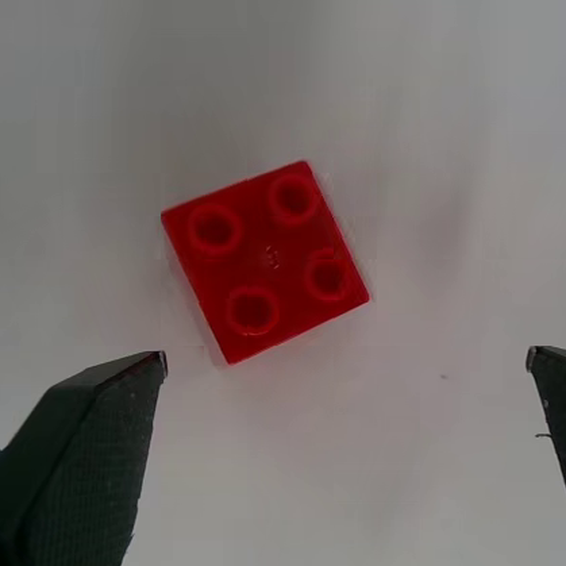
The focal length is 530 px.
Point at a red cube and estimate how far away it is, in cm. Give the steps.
Position in the image: (264, 261)
Edges: (232, 185), (300, 334)
Span in pixels = √((300 - 232)² + (334 - 185)²) = 164 px
Real span ≈ 3.5 cm
Distance = focal length · real span / span in pixels = 530 · 3.5 / 164 = 11.3 cm
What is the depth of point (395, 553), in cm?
14.2
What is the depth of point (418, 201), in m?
0.155
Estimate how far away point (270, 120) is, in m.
0.146
